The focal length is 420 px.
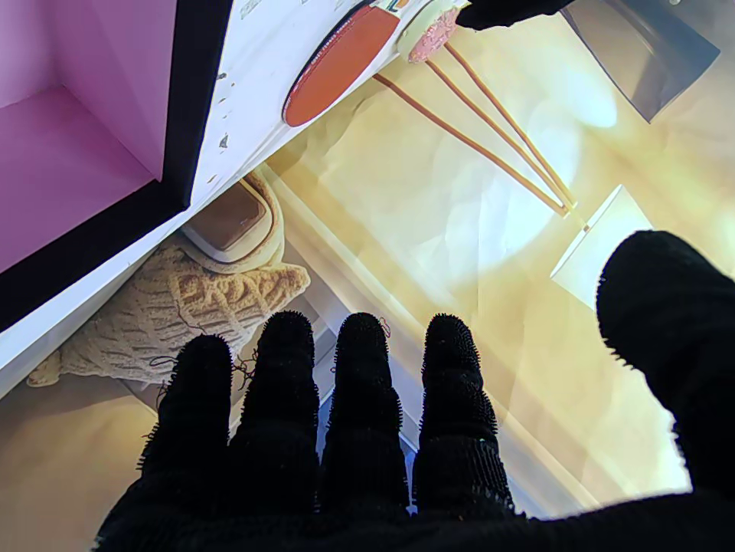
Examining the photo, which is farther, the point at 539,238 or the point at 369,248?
the point at 539,238

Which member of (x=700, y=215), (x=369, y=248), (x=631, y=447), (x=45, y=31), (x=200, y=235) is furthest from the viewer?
(x=700, y=215)

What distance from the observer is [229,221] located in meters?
0.528

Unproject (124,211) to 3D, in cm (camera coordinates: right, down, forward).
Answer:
(-9.9, -2.6, 16.6)

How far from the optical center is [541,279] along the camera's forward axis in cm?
63.6

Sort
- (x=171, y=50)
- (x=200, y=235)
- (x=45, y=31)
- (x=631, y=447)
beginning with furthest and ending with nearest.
1. (x=631, y=447)
2. (x=200, y=235)
3. (x=45, y=31)
4. (x=171, y=50)

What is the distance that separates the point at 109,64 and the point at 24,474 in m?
0.495

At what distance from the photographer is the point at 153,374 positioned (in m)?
0.477

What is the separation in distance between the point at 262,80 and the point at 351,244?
0.885 feet

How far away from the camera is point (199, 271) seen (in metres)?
0.513

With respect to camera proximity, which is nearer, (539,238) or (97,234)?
(97,234)

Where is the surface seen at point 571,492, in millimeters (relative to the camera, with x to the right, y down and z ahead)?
(276, 293, 575)

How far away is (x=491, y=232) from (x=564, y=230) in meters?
0.132

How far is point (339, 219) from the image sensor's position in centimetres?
56.9

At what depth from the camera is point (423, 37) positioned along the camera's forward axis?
52.3cm

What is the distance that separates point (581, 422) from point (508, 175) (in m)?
0.377

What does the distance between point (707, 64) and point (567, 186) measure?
0.517m

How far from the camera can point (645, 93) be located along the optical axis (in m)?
0.813

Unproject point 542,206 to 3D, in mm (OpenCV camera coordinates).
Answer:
(273, -108, 665)

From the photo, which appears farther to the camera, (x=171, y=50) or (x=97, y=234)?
(x=97, y=234)

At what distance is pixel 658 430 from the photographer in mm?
642

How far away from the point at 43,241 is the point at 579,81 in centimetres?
86.0

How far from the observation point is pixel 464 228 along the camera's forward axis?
2.027 ft
